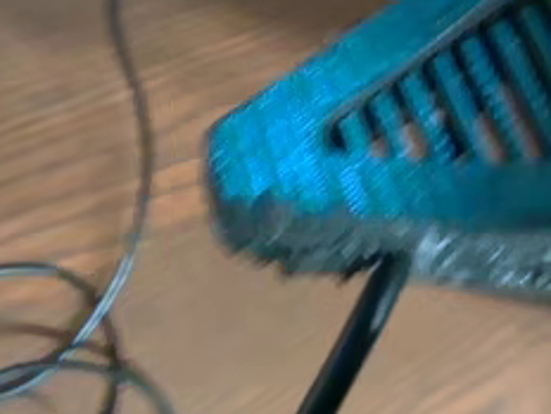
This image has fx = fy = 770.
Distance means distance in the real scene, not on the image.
Question: Quick check: how far is point [509, 405] from point [260, 315]?
Answer: 16.4 cm.

Question: Quick check: how far is point [86, 339] from point [483, 3]?
Answer: 31.9 cm.

Question: Quick check: how far is point [250, 24] from point [426, 241]?
Answer: 40.0 cm.

